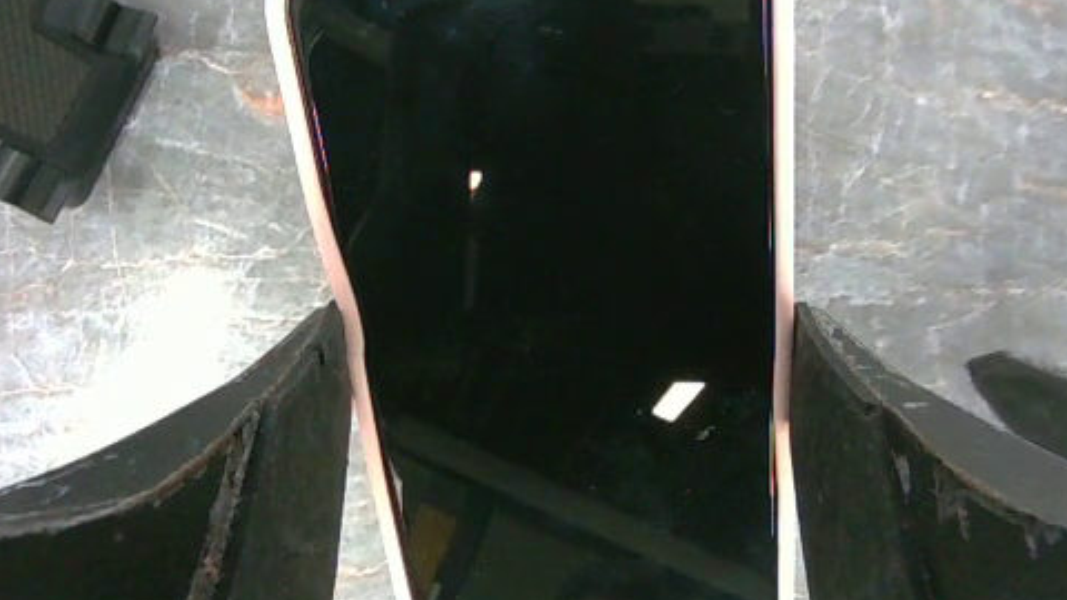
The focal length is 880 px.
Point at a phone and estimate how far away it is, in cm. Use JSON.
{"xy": [539, 83], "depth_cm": 12.6}
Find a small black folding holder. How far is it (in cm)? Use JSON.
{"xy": [5, 76], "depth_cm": 23.6}
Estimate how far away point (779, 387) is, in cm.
14.4
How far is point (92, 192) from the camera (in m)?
0.298
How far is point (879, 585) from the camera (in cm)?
10.3
